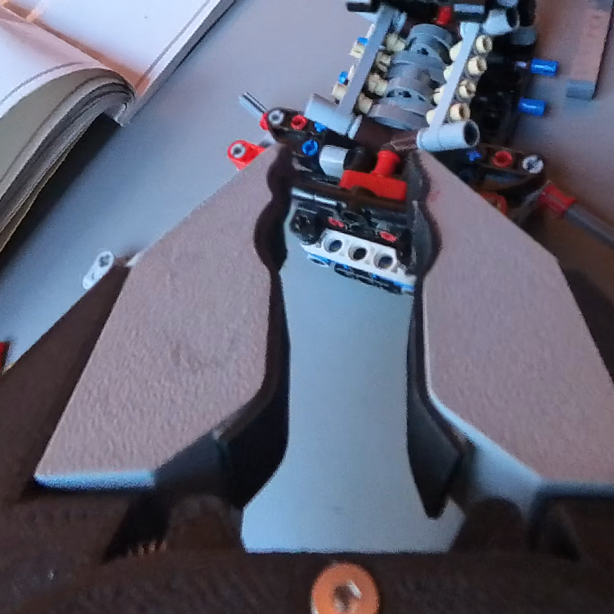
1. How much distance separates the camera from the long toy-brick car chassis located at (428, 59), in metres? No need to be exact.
0.15
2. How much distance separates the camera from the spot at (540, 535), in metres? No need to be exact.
0.07
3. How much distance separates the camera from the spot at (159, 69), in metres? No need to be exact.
0.23
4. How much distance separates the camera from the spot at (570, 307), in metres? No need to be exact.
0.08
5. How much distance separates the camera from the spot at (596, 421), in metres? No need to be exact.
0.07
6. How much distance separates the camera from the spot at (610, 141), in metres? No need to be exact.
0.16
